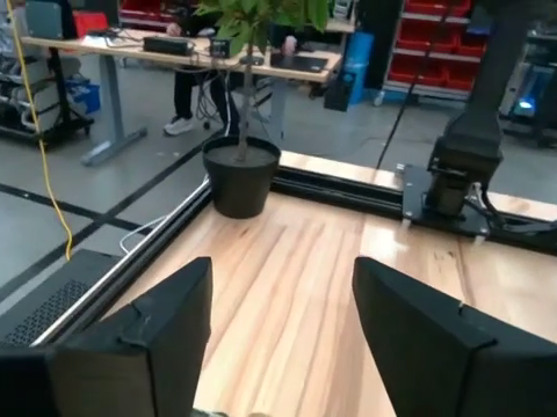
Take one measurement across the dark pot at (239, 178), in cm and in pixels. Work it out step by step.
Physical size ~ 9.5 cm
Edges: (209, 177), (273, 177)
Size in the image = 273 - 209 = 64 px
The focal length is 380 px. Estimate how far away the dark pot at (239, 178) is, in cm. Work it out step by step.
Depth = focal length * physical size / size in the image = 380 * 9.5 / 64 = 56.4 cm
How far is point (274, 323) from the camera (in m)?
0.415
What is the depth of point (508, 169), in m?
2.943
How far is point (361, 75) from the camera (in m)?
4.148
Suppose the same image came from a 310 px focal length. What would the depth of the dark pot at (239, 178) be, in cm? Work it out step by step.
Depth = focal length * physical size / size in the image = 310 * 9.5 / 64 = 46.0 cm
